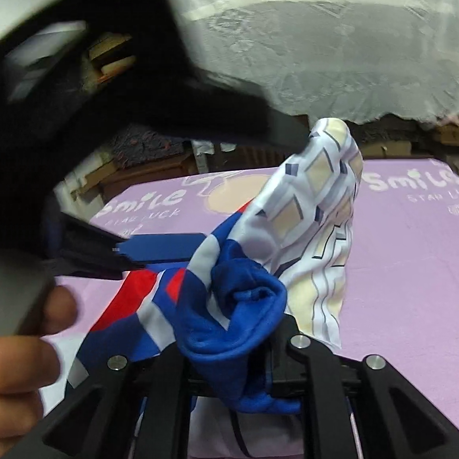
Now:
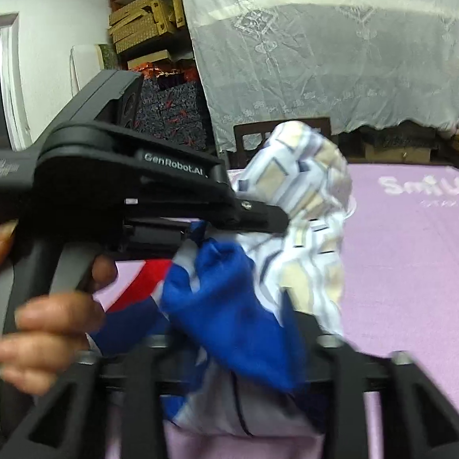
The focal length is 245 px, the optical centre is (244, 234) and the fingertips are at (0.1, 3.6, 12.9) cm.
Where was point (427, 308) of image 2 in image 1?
[415, 307]
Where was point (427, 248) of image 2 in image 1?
[416, 244]
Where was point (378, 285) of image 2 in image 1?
[367, 287]
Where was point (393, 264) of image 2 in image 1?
[383, 264]
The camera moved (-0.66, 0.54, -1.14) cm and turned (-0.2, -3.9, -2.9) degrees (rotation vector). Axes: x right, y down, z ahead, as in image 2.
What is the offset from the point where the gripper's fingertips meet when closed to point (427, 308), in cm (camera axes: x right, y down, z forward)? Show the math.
Match in image 1: (415, 307)
Lens distortion: too large to triangulate
Estimated depth ≈ 17.6 cm
Right of the camera ≈ 17.4 cm
Down from the camera ≈ 7.0 cm
Offset = (right, down, depth) − fingertips = (17.4, 7.0, 17.6) − (0.1, 3.6, 12.9) = (17.3, 3.4, 4.7) cm
Is that point where the fingertips would close? no
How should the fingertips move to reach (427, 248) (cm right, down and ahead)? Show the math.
Match in image 1: (416, 244)
Lens distortion: too large to triangulate
Estimated depth ≈ 25.2 cm
Right of the camera ≈ 23.7 cm
Down from the camera ≈ 1.8 cm
Offset = (right, down, depth) − fingertips = (23.7, 1.8, 25.2) − (0.1, 3.6, 12.9) = (23.6, -1.8, 12.3) cm
Is that point where the fingertips would close? no
